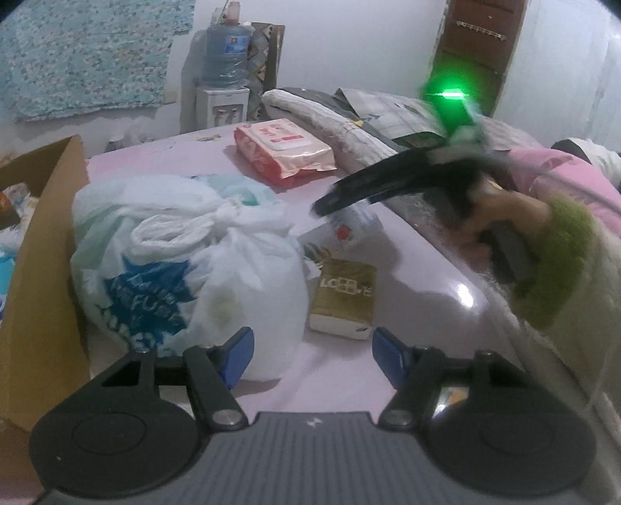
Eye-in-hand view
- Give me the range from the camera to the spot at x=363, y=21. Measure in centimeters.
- 158.9 cm
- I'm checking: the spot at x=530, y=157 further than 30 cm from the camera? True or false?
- True
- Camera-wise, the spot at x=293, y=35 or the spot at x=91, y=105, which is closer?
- The spot at x=91, y=105
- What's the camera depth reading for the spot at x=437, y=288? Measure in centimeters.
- 29.5 cm
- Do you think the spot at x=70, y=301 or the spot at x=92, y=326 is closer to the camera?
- The spot at x=70, y=301
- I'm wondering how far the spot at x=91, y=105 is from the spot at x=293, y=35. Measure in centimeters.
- 132.2 cm
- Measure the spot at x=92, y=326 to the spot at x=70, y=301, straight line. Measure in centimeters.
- 3.9 cm
